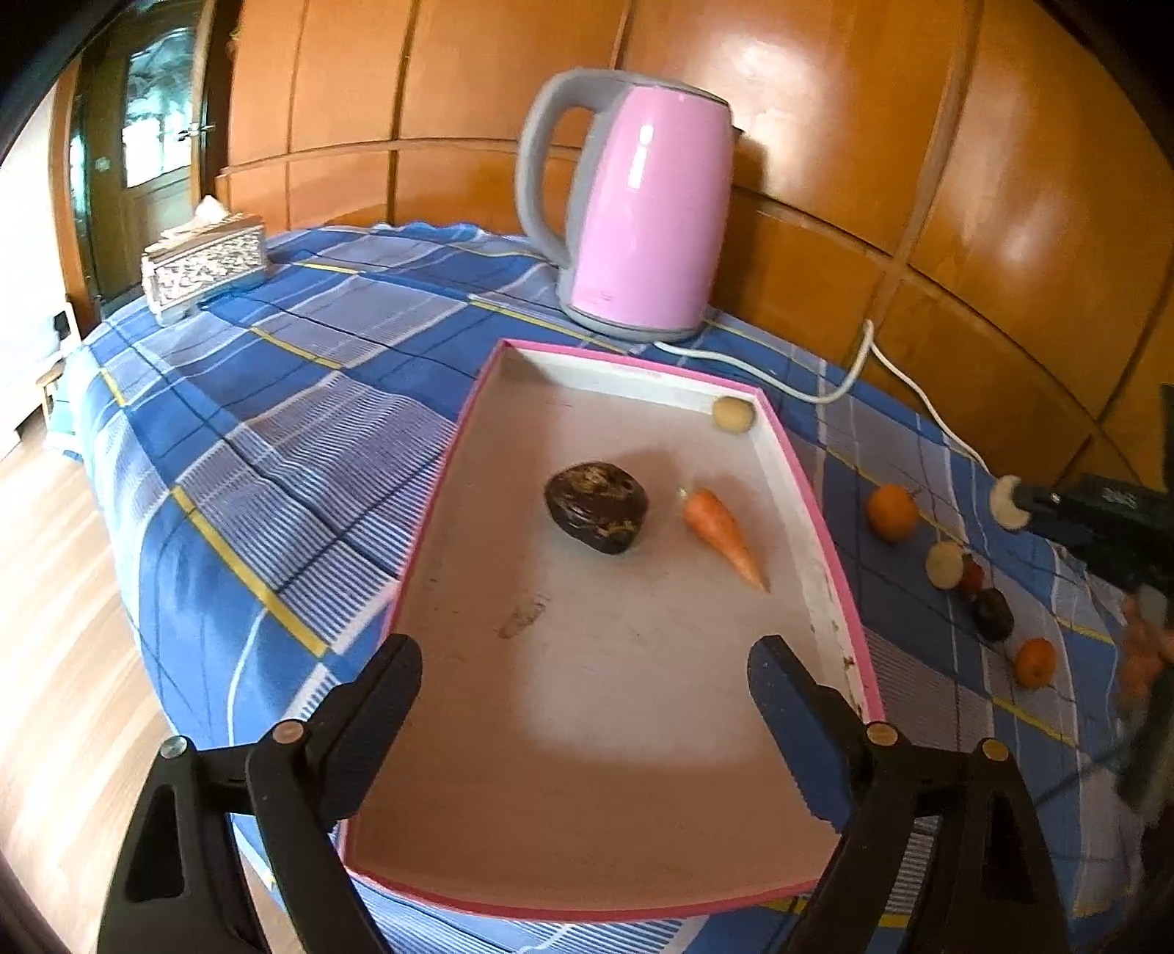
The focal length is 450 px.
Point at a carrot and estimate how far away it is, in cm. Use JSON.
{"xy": [723, 536], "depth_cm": 21.5}
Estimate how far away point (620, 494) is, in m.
0.20
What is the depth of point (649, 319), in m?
0.37
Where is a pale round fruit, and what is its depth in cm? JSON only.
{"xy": [732, 415], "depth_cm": 29.4}
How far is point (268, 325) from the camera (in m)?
0.34
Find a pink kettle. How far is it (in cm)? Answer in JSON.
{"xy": [646, 206], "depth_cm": 29.9}
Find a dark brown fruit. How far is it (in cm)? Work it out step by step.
Location: (599, 516)
Edge pixels: (550, 478), (641, 527)
Apparent size = sqrt((641 - 550)^2 + (527 - 478)^2) = 103 px
True size: about 4.8 cm
Distance from the camera = focal length * true size / apparent size = 450 * 4.8 / 103 = 21.0 cm
